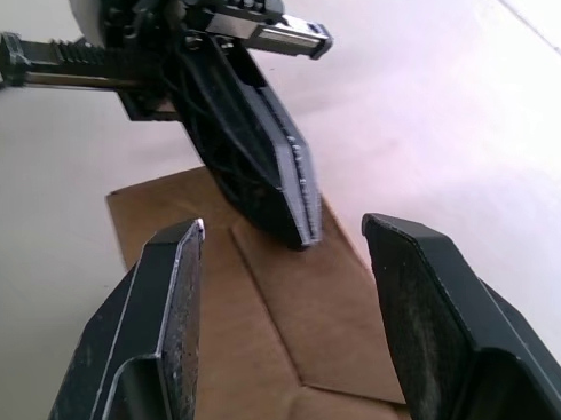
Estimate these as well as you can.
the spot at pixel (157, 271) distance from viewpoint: 7.0 cm
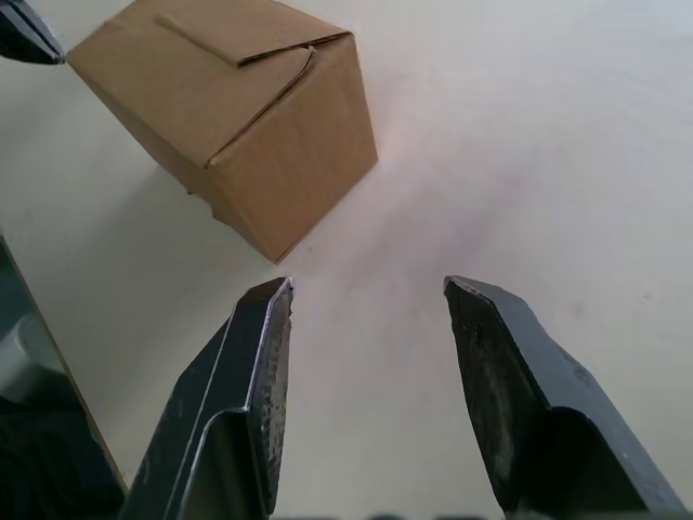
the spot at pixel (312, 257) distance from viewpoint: 17.0 cm
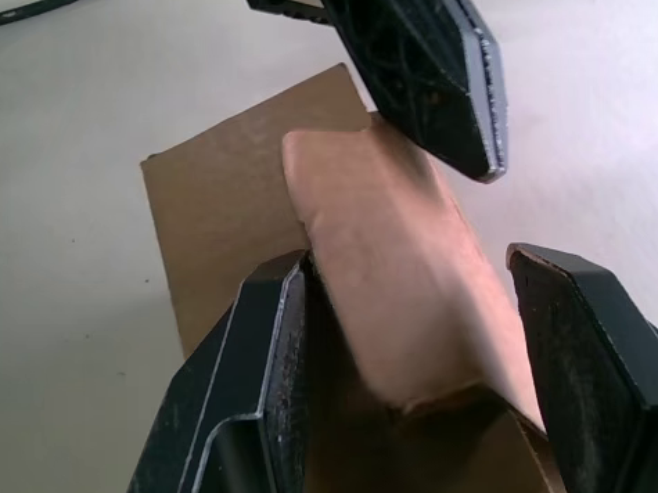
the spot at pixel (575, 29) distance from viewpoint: 22.7 cm
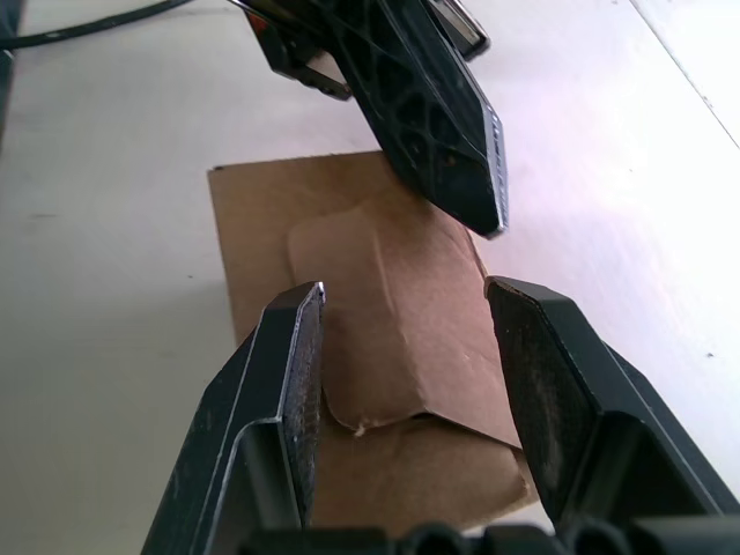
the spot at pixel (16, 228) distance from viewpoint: 15.9 cm
